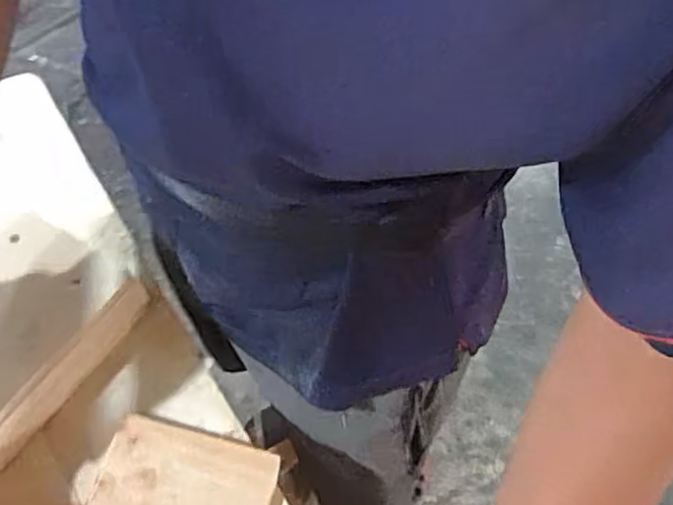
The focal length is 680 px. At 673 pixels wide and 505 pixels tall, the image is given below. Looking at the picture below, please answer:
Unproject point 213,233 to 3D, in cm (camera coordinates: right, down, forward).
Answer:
(-8.1, -1.1, 46.3)

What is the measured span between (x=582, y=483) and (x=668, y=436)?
0.155ft

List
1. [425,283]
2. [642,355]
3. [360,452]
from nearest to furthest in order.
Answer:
1. [642,355]
2. [425,283]
3. [360,452]

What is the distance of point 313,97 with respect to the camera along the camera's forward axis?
27.5 centimetres

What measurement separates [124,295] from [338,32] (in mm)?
361

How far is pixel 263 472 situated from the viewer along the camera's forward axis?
0.516 meters

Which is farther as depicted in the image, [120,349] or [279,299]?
[120,349]

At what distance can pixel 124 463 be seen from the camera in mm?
518

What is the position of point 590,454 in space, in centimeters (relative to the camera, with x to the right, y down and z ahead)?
(12.7, 10.1, 32.5)

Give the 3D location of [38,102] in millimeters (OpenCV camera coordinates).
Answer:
(-278, -139, 675)

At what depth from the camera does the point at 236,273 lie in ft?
1.599

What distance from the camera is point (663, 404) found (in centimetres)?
31.3

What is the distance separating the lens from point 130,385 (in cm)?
55.8

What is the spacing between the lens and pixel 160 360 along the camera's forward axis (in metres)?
0.567

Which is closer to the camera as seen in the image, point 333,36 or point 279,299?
point 333,36

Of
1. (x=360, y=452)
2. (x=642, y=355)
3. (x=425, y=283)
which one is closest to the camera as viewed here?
(x=642, y=355)

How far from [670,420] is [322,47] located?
0.765ft

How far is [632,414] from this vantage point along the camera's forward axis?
319mm

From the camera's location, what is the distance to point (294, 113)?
0.286 meters

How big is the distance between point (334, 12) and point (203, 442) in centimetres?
38.2

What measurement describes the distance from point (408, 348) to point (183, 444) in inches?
7.63

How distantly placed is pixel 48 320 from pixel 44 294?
0.070ft

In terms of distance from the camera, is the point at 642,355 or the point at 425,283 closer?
the point at 642,355
